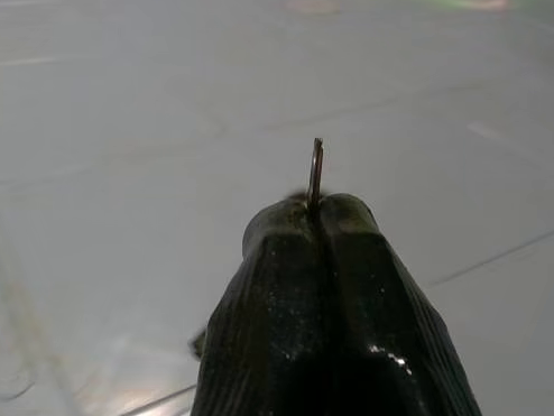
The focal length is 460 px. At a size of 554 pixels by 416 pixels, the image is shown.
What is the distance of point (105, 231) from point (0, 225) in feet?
0.121

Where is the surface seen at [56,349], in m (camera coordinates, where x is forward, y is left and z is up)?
(0.128, 0.062, -0.040)

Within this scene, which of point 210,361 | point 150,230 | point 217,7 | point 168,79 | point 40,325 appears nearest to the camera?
point 210,361

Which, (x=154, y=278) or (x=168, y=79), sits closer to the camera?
(x=154, y=278)

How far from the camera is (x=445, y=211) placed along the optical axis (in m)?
0.187

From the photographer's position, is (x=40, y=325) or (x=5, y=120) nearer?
(x=40, y=325)

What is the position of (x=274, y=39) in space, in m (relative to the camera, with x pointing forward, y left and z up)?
(0.314, 0.002, 0.118)

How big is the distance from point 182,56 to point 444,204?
0.594ft

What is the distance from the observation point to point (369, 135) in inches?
8.95

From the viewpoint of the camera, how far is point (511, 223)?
0.185 m

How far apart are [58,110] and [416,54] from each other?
0.238 metres

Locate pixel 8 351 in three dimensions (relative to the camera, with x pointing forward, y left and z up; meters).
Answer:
(0.126, 0.074, -0.040)

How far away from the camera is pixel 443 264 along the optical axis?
16.4cm

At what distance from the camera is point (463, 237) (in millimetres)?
176

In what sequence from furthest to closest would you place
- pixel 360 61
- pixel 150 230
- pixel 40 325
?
pixel 360 61 → pixel 150 230 → pixel 40 325

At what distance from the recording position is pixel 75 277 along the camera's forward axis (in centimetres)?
14.6

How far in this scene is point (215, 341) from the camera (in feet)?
0.203

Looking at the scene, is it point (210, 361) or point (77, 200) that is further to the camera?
point (77, 200)

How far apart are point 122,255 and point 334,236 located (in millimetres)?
101

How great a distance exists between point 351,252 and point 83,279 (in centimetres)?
10.6

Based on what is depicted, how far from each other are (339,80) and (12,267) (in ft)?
0.662

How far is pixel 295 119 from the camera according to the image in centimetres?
23.2

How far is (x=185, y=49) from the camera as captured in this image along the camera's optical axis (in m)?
0.286
